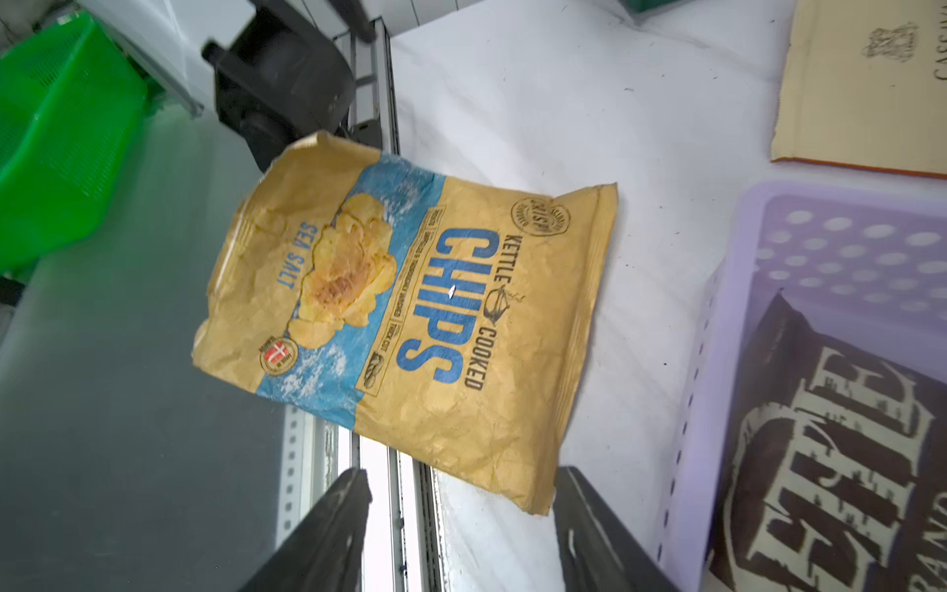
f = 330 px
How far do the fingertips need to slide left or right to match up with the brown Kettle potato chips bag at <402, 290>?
0.047 m to the left.
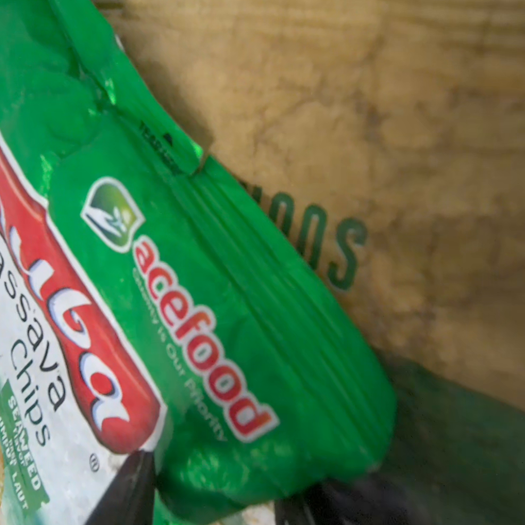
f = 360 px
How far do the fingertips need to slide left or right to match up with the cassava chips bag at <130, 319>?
0.022 m to the left.
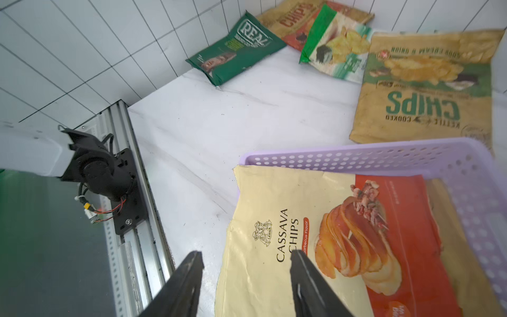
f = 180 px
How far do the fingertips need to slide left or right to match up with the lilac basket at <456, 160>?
0.309 m to the right.
